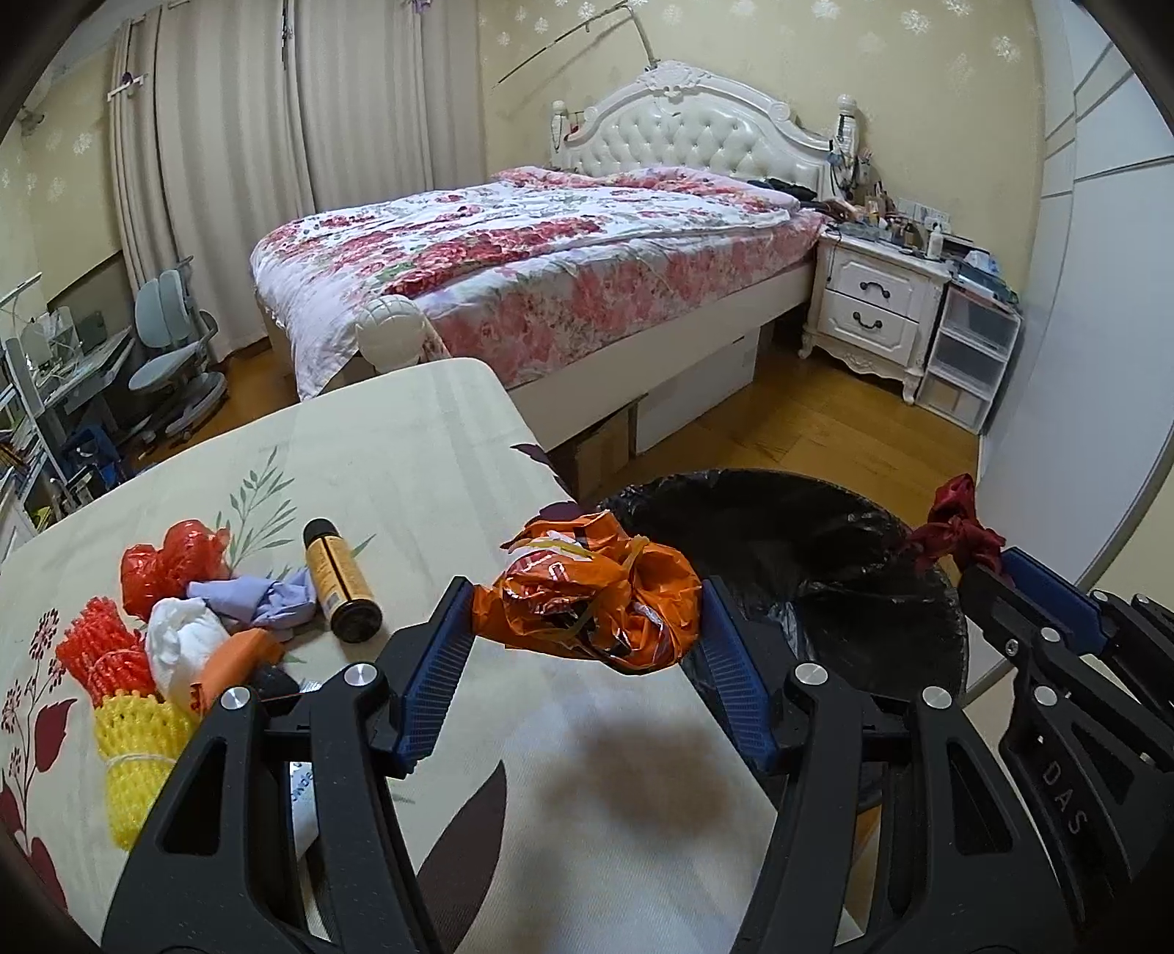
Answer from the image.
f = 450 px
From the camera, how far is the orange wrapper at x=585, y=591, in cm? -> 9.8 cm.
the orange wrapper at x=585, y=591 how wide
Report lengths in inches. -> 1.8 in.
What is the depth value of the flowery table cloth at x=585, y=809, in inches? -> 4.8 in.
